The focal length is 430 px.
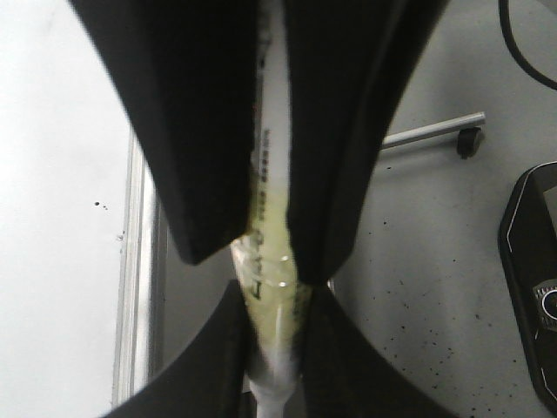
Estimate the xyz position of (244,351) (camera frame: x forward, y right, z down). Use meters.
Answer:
(0.079, -0.006, 0.029)

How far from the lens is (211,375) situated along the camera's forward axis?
7.0 centimetres

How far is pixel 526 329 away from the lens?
840 mm

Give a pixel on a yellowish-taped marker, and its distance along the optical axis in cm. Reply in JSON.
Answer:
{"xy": [271, 174], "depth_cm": 8.7}

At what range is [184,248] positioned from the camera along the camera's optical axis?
0.264 feet

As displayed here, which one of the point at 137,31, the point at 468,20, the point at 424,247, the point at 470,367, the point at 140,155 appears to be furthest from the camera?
the point at 468,20

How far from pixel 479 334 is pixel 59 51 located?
0.940 metres

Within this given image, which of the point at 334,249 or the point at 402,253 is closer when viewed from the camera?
the point at 334,249

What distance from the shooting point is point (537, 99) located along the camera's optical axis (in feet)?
3.310

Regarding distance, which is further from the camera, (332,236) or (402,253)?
(402,253)

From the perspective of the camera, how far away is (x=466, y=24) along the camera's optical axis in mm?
1141

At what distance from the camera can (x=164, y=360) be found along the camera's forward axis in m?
0.275

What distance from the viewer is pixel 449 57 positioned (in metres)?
1.135

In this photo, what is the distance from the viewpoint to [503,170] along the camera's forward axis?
3.265 ft

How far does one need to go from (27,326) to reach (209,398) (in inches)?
9.09

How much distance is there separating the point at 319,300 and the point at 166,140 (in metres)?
0.056

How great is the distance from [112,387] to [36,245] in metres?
0.096

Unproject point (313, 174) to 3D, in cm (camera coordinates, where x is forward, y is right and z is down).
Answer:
(7.2, 0.6, -0.3)
